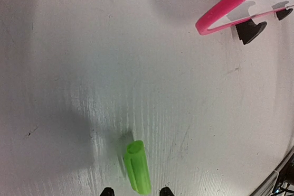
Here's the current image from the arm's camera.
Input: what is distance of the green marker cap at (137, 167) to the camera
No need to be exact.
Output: Approx. 11cm.
